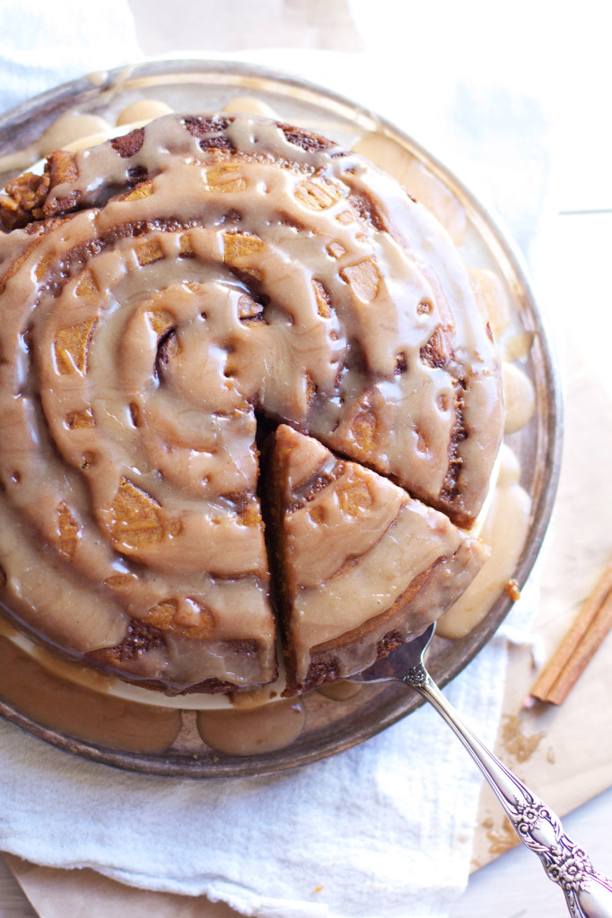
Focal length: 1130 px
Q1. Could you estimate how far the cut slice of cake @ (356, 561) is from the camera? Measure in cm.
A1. Depth: 47.9 centimetres.

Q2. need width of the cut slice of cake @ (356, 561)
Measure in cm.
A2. 8.5 centimetres, roughly.

